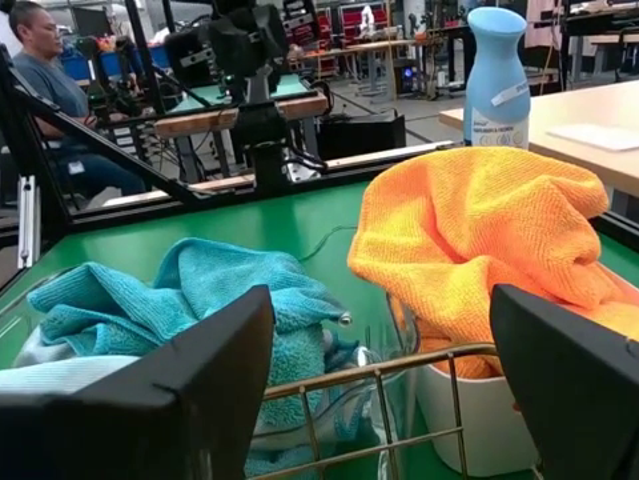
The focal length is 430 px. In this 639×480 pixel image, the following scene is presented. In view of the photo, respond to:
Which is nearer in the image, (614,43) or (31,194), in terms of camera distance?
(31,194)

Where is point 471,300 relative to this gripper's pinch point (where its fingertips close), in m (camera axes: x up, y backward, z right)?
(-0.011, -0.098, 0.059)

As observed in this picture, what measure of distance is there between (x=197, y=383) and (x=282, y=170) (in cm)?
69.9

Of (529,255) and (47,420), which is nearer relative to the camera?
(47,420)

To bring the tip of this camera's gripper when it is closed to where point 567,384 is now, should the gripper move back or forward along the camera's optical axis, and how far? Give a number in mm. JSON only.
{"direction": "back", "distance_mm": 35}

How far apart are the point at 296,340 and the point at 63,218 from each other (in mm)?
663

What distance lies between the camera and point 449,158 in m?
0.290

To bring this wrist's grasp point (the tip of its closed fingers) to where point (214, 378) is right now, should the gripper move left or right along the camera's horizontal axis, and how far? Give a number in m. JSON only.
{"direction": "left", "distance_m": 0.032}

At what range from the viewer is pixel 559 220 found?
0.218 meters

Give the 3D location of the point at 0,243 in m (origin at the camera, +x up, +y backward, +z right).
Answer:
(-0.005, -0.735, -0.527)

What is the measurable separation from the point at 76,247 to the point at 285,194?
34.0 cm

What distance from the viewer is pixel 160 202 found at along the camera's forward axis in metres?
0.771

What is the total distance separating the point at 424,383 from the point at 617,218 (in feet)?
1.233

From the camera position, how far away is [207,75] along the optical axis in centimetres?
54.2

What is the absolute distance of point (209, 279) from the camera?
29.3 cm

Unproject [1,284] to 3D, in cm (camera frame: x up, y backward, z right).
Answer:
(-5.9, -59.2, -42.3)

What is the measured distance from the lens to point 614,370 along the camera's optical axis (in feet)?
0.205

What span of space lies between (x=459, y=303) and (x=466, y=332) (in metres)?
0.015

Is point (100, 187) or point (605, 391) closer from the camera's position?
point (605, 391)

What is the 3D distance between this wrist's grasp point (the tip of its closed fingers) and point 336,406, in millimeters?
144

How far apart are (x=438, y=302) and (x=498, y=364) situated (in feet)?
0.135

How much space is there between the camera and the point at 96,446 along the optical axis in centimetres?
4.3

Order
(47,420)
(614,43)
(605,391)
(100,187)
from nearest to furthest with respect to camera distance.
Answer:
(47,420) → (605,391) → (100,187) → (614,43)

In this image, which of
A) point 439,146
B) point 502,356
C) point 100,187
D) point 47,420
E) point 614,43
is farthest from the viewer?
point 614,43

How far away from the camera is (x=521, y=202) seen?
225mm

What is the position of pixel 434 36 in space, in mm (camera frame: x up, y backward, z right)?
(2370, -4954, 1348)

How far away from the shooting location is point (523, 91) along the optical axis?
0.372 metres
